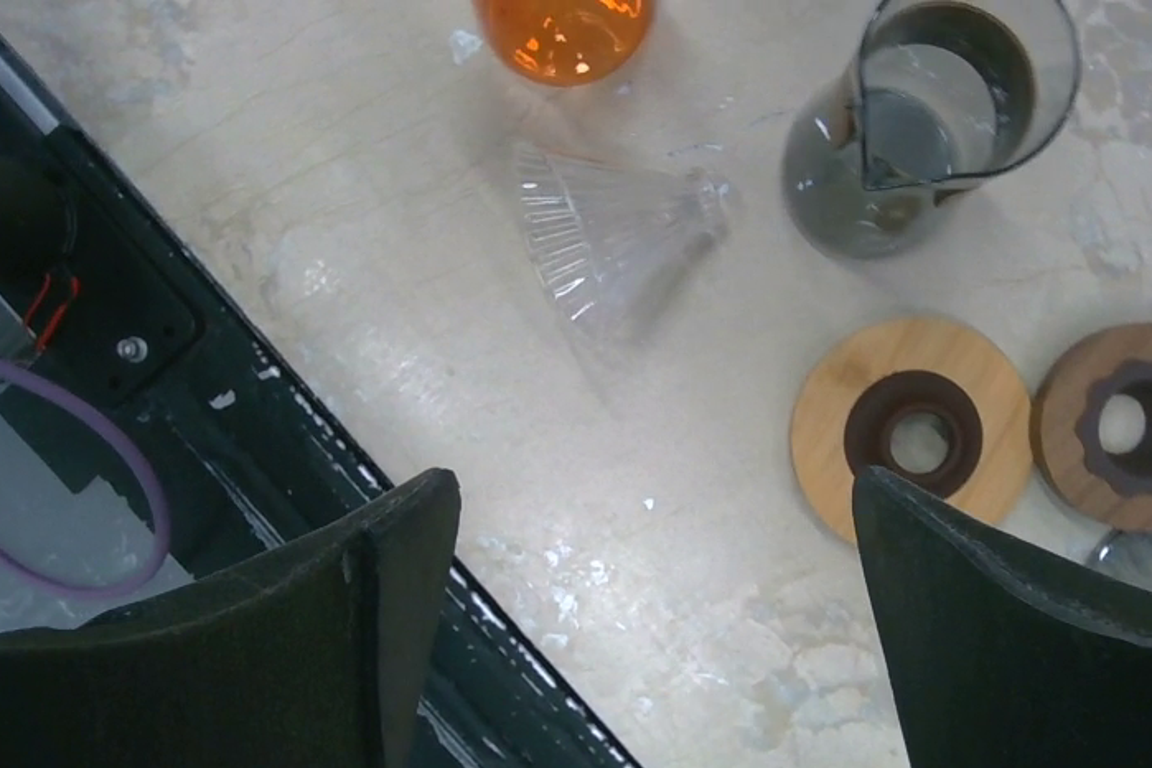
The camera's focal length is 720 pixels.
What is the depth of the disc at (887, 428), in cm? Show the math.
Physical size ≈ 11.8 cm
Edges: (792, 441), (1029, 410)
Apparent size = √((1029 − 792)² + (441 − 410)²) = 239 px
Distance from the camera = focal length × physical size / apparent size = 720 × 11.8 / 239 = 35.5 cm
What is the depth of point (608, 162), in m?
0.364
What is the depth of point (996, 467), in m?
0.354
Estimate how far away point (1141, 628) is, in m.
0.065
